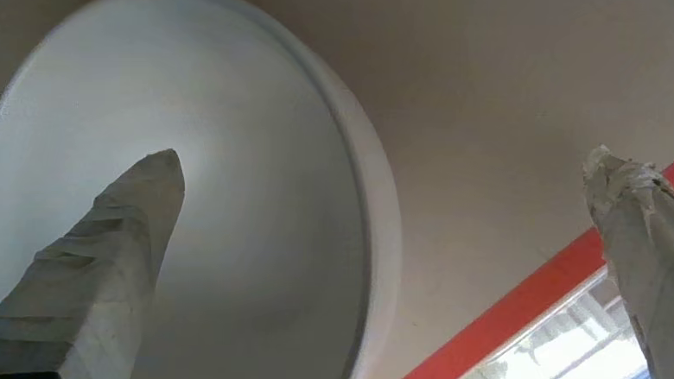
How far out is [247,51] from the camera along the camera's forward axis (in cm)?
13.7

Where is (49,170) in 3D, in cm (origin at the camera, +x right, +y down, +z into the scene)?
(-7.5, -0.5, 14.6)

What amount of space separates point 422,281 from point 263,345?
4.8 centimetres

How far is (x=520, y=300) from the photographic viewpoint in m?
0.15

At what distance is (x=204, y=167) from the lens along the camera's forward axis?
6.30 inches

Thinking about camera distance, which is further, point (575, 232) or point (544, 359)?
point (544, 359)

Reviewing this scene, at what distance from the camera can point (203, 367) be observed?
0.15 metres

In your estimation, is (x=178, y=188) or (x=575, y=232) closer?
(x=178, y=188)

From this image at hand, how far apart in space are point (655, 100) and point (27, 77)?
151mm

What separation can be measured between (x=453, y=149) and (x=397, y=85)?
0.02m

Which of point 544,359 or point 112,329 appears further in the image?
point 544,359

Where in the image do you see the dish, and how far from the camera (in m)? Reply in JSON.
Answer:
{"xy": [256, 231], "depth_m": 0.156}

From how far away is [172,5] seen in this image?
0.12 meters

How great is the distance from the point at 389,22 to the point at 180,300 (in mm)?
100

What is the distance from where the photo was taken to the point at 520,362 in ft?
1.05

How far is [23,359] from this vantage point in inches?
2.79

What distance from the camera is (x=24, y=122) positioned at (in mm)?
138

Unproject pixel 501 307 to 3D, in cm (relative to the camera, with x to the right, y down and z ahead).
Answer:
(4.5, 3.3, 15.2)
